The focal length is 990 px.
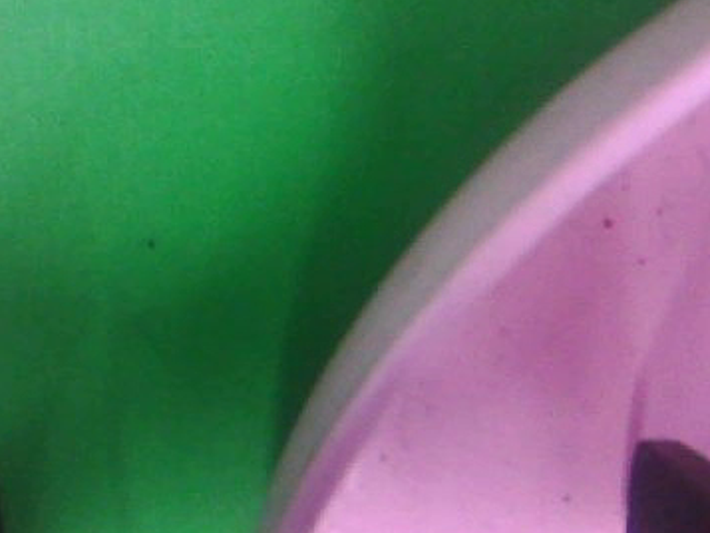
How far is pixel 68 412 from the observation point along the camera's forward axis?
0.116 m

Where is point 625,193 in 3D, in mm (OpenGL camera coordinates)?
(30, 8, -114)

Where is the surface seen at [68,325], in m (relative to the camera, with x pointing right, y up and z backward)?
(-0.032, -0.007, -0.111)

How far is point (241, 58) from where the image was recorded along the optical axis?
4.03 inches

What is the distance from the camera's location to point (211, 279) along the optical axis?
112 mm

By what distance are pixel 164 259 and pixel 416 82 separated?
3.4 cm

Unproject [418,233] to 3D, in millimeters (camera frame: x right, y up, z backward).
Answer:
(7, 4, -115)

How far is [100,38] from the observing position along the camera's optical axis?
0.323 feet

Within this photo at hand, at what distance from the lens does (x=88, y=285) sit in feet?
0.360

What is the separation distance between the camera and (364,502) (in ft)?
0.402

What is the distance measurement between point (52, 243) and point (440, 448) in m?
0.052

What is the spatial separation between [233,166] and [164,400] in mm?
31

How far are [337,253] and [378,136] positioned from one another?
0.014 m

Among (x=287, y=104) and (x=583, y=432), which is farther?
(x=583, y=432)

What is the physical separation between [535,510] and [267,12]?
71mm

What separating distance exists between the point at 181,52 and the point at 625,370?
0.065 metres

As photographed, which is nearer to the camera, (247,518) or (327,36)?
(327,36)

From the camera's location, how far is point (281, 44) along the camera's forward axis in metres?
0.103

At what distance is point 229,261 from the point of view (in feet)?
0.367

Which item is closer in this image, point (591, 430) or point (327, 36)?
point (327, 36)

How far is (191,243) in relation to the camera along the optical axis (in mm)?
110
